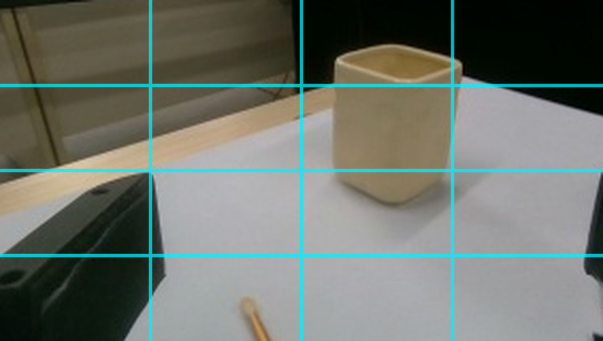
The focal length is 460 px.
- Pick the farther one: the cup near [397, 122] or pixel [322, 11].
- Pixel [322, 11]
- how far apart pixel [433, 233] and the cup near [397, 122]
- Around 8.9 centimetres
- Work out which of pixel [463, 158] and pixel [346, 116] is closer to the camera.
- Pixel [346, 116]
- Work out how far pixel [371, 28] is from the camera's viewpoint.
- Around 132.5 centimetres
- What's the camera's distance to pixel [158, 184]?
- Around 41.3 centimetres
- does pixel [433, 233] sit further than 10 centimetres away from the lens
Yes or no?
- Yes
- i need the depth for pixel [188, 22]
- Around 158.7 centimetres
